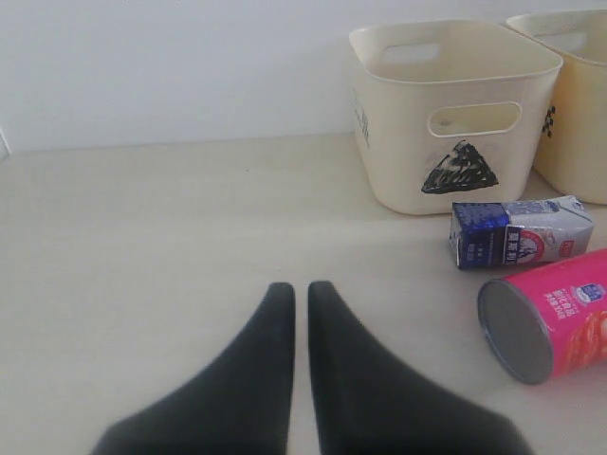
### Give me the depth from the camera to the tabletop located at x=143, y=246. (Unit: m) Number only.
0.47

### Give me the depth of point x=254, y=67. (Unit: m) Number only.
0.64

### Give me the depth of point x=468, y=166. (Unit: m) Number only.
0.43

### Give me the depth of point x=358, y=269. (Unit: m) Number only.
0.42

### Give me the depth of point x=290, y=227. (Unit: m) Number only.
0.48

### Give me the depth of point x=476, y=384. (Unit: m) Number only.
0.31

